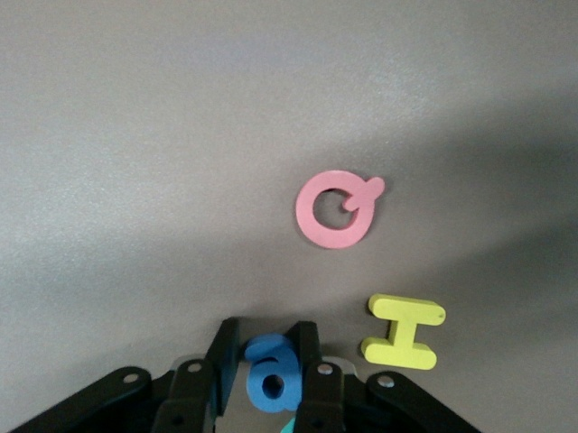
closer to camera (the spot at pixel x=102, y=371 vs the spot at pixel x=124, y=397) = The spot at pixel x=124, y=397.
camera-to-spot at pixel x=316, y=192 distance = 5.6 inches.
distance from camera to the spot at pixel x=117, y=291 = 6.1 inches.
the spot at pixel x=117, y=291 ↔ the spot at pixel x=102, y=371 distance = 1.5 inches.
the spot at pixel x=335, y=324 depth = 6.1 inches.
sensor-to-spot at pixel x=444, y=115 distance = 5.8 inches.
